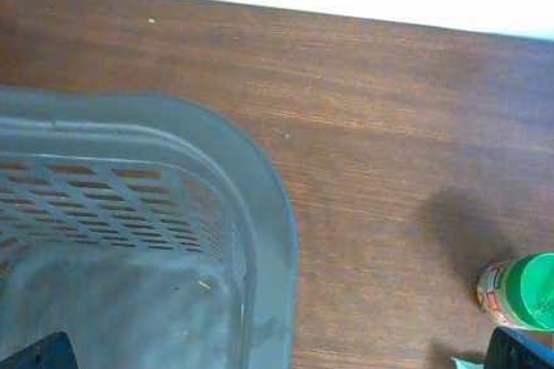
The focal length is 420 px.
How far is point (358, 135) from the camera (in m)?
0.480
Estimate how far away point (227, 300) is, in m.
0.403
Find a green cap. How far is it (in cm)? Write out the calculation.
Position in the image: (552, 294)
Endpoints: (551, 254), (551, 329)
Span in pixels = 329 − 254 = 75 px
Physical span ≈ 6.4 cm
Distance = focal length × physical span ÷ span in pixels = 420 × 6.4 ÷ 75 = 35.8 cm
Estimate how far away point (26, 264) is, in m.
0.405
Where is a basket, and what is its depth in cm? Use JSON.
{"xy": [83, 214], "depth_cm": 29.9}
